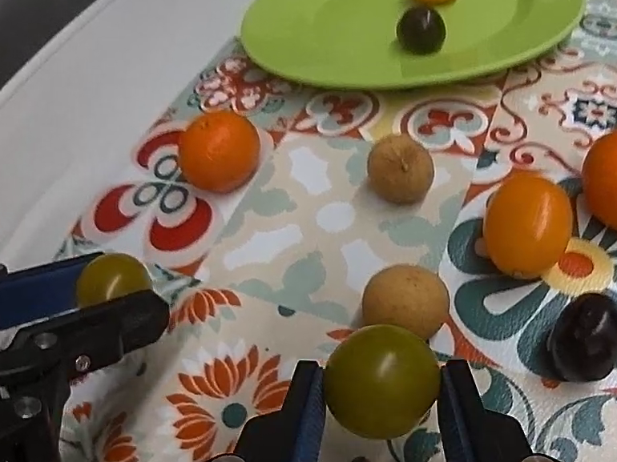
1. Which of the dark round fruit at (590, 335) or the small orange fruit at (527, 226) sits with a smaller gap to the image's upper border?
the small orange fruit
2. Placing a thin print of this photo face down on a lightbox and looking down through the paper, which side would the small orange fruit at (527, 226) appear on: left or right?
left
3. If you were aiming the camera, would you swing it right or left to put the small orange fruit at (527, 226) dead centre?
right
